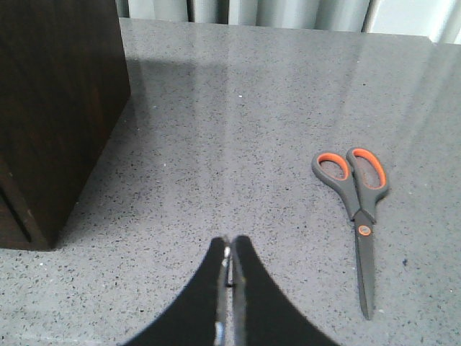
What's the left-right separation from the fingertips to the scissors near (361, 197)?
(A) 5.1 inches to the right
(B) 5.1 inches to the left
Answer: A
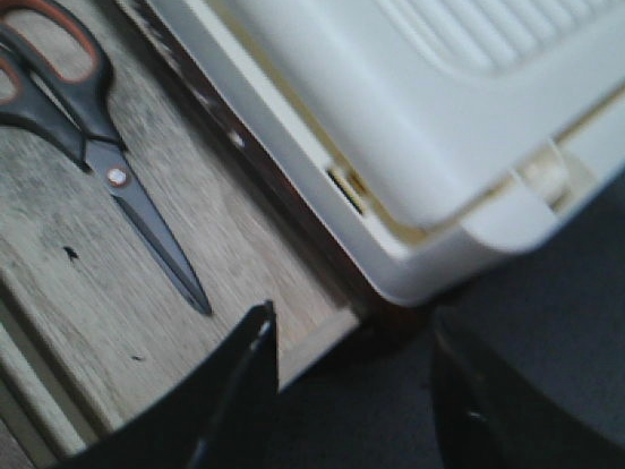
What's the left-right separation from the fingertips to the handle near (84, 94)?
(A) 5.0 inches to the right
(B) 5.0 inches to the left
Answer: B
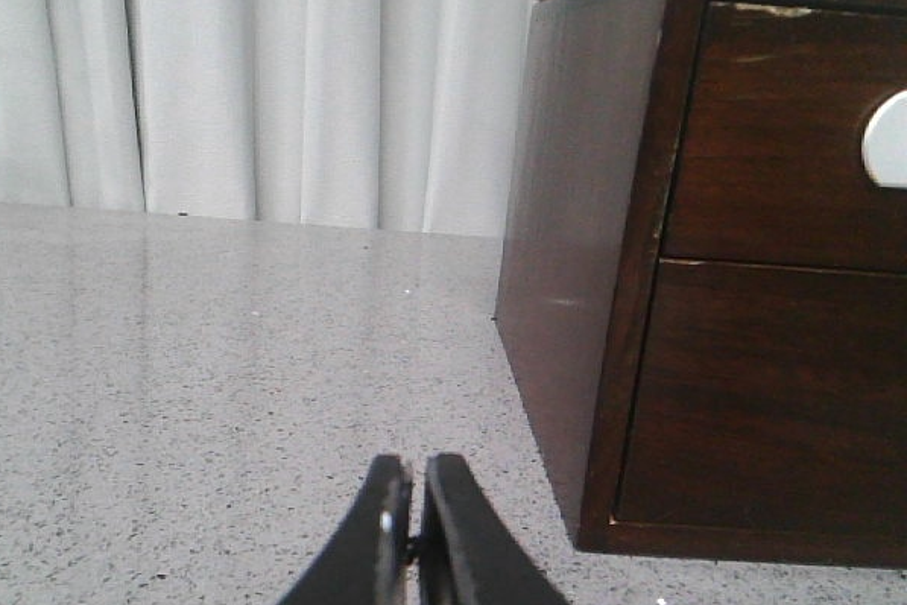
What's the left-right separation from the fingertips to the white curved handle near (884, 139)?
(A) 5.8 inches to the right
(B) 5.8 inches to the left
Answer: A
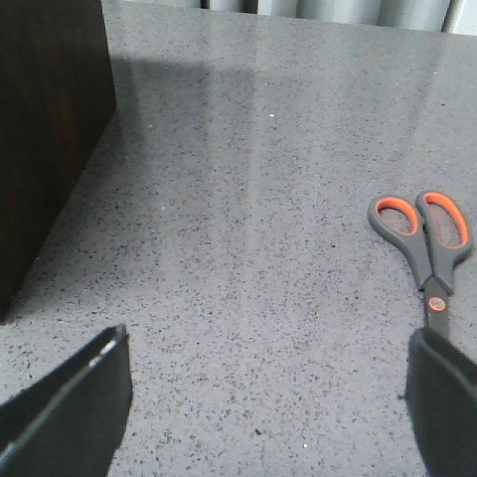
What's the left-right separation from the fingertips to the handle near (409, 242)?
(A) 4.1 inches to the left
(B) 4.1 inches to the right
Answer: B
